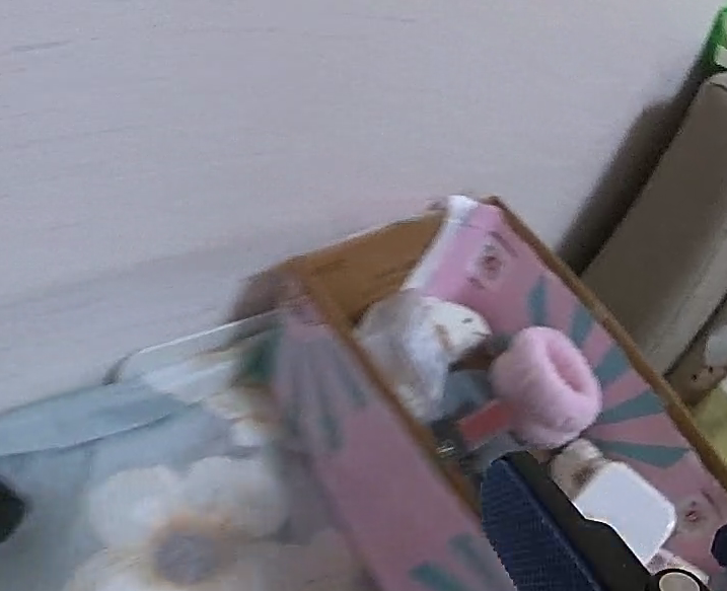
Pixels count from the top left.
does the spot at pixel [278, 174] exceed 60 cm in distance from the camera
no
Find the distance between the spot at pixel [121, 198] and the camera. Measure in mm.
253
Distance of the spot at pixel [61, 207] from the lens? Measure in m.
0.24
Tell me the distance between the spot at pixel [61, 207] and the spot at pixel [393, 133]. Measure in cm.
18
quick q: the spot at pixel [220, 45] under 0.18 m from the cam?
no
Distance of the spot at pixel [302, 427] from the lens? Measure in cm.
37
